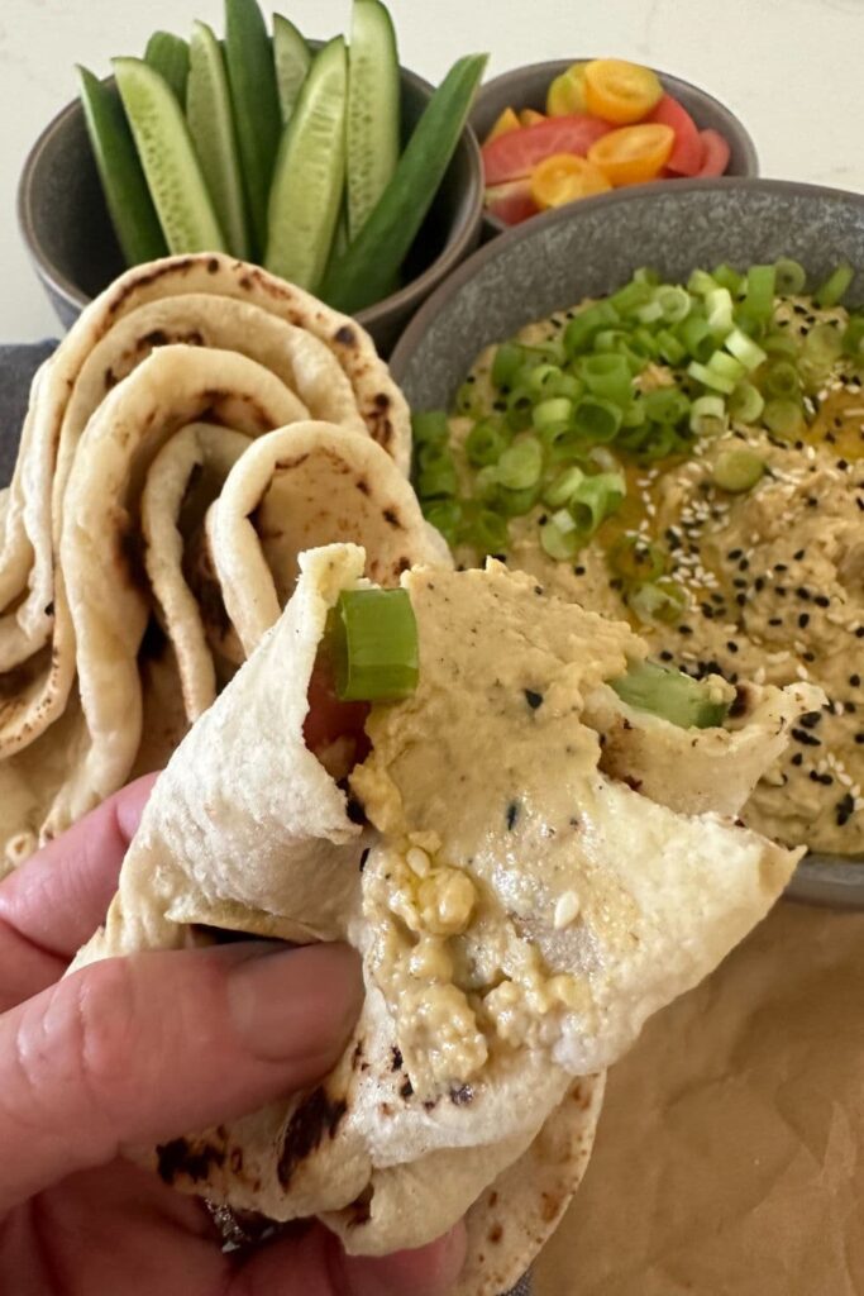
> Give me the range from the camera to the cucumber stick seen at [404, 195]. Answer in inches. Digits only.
18.6
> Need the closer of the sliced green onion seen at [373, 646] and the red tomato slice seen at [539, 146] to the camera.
sliced green onion
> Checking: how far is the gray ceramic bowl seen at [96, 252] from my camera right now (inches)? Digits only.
19.6
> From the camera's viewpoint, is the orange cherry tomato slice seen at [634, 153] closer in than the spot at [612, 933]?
No
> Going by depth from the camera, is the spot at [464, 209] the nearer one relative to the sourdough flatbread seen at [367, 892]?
No
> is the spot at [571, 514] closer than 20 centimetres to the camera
No
